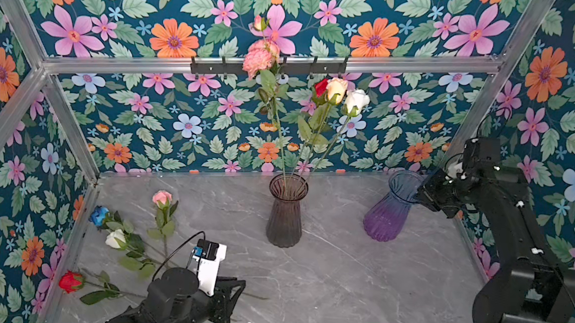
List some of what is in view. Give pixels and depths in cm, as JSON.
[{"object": "blue rose stem", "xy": [100, 216], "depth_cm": 104.8}]
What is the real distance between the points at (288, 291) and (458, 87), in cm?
73.5
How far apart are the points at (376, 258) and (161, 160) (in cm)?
74.1
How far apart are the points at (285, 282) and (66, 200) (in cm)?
70.6
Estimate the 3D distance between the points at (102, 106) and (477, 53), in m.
1.024
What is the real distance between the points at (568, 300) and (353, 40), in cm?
71.4
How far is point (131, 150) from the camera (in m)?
1.184
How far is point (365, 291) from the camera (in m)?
0.955
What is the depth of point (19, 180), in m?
0.896
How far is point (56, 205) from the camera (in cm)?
106.1
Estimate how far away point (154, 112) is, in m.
1.078
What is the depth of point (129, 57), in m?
0.936
